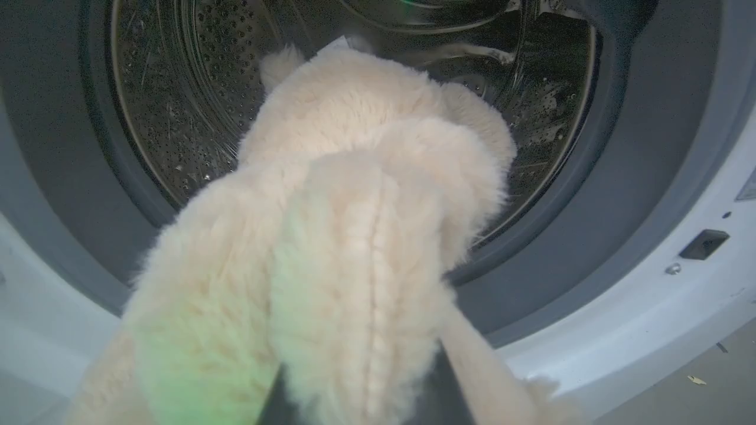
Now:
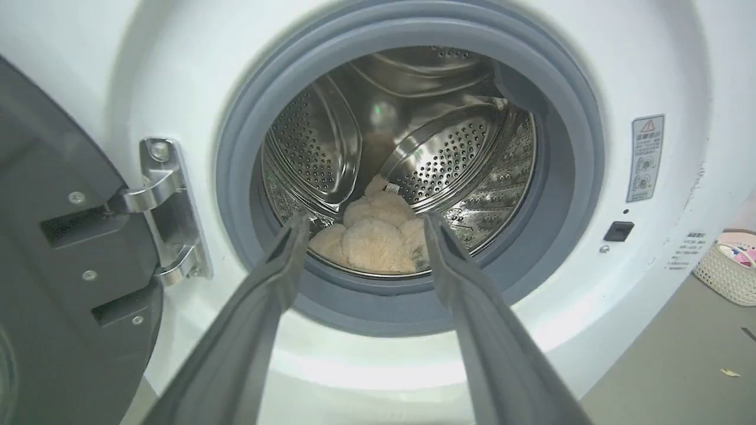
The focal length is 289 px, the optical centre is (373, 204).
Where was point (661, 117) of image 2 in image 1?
out of view
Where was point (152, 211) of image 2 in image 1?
out of view
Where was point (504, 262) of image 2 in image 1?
[516, 271]
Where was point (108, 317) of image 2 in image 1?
out of view
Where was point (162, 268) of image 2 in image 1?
out of view
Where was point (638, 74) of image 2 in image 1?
out of view
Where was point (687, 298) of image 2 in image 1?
hidden
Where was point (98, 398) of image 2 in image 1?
out of view
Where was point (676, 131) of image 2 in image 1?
out of view
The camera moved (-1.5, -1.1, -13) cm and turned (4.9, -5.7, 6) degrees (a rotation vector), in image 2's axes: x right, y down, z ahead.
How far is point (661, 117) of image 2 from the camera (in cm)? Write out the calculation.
Same point in image 1: out of view, so can't triangulate
Estimated depth ≈ 21.5 cm
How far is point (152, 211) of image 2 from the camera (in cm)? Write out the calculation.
Same point in image 1: out of view, so can't triangulate
Estimated depth ≈ 23.8 cm
